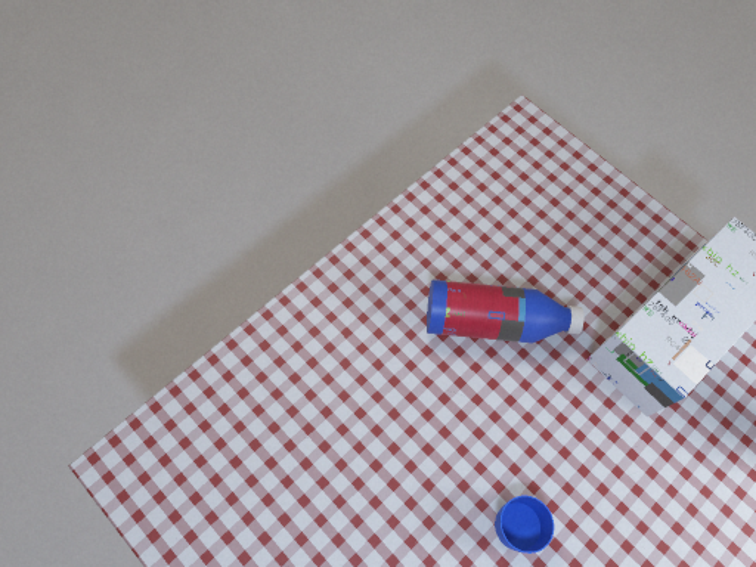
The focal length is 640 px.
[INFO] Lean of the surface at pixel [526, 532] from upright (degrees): 90°
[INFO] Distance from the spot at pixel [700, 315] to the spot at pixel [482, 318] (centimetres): 21.8 cm
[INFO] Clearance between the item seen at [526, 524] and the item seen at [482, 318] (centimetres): 15.9 cm
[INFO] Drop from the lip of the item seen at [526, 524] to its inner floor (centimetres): 3.5 cm
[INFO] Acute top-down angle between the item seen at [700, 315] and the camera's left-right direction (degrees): 42°
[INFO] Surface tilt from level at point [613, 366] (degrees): 90°
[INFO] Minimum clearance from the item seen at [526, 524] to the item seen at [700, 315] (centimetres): 15.9 cm
